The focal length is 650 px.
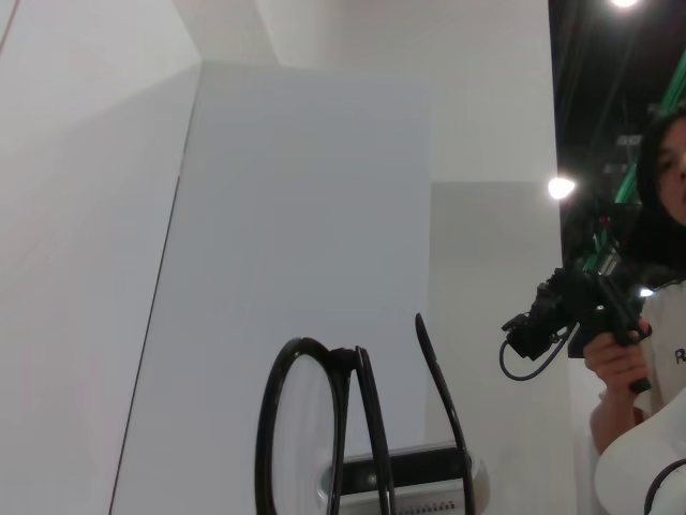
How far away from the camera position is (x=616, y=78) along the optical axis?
3.779 m

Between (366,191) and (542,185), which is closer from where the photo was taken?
(366,191)

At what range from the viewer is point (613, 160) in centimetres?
421.1

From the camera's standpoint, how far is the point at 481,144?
7.158 ft

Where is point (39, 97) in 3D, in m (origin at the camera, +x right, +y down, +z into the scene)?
(-0.304, -0.167, 0.676)

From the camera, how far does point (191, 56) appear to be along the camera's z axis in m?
1.075

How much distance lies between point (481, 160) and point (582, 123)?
2.301 meters

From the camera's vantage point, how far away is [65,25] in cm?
72.2

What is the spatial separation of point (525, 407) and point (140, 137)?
1320 millimetres

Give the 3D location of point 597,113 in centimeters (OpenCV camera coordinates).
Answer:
(160.3, -90.3, 403.8)

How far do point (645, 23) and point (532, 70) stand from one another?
1.673 meters

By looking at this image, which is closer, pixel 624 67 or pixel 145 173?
pixel 145 173

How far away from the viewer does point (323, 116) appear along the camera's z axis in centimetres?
107.0

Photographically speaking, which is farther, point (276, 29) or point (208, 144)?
point (276, 29)

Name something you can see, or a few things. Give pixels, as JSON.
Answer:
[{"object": "glasses", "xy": [322, 429]}]

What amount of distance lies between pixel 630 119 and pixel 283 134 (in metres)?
3.591

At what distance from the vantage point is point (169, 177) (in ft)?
3.263

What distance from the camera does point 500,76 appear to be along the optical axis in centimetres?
226.9
